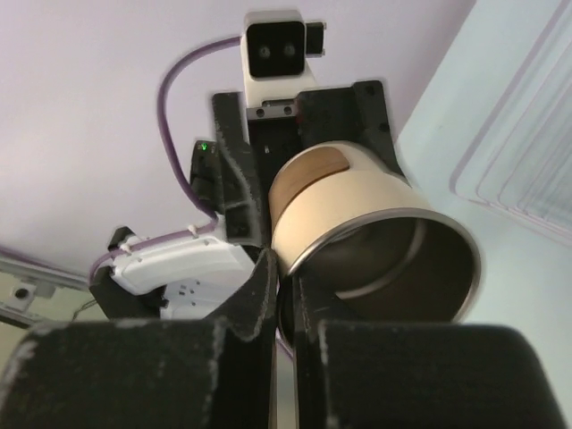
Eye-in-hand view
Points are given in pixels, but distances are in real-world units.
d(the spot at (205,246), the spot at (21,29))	0.536 m.
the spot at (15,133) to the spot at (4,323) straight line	0.403 m.
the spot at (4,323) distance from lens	0.732 m.
